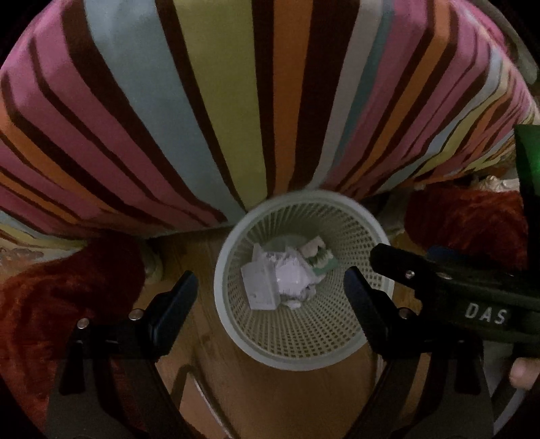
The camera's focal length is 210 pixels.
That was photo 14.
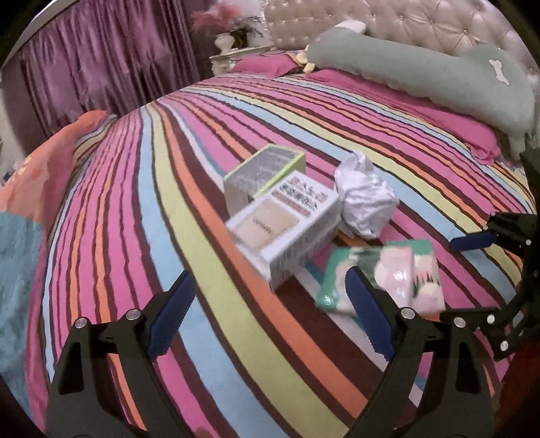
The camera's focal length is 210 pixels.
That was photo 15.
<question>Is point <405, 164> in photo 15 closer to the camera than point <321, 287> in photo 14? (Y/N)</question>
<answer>Y.</answer>
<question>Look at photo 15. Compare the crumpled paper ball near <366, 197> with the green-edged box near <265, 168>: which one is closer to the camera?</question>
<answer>crumpled paper ball</answer>
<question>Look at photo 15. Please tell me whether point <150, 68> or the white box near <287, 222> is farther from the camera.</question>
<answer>point <150, 68></answer>
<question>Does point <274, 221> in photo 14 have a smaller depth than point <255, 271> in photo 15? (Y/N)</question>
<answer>N.</answer>
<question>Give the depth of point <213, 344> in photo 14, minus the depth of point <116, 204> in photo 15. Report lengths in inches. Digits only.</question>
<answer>5.8</answer>
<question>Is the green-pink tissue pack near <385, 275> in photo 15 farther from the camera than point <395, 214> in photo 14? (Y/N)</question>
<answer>N.</answer>
